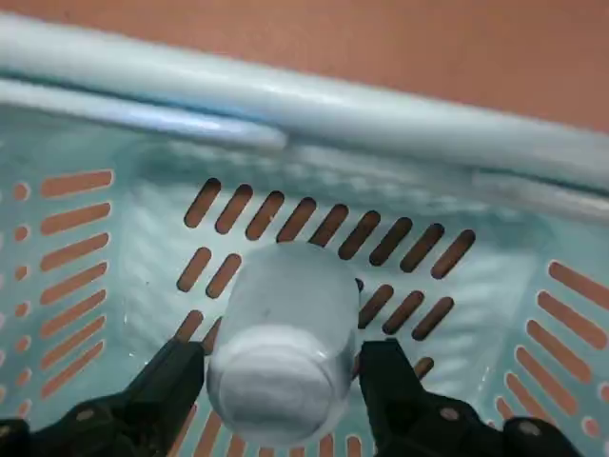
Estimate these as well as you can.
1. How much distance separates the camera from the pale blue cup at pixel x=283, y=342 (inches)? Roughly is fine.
approximately 5 inches
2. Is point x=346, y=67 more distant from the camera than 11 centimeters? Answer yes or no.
yes
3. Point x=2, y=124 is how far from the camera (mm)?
approximately 116 millimeters
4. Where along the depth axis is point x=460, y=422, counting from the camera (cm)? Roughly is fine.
approximately 9 centimeters
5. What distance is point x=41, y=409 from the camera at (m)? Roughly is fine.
approximately 0.18 meters
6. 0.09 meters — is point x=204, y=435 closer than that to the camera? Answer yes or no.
no
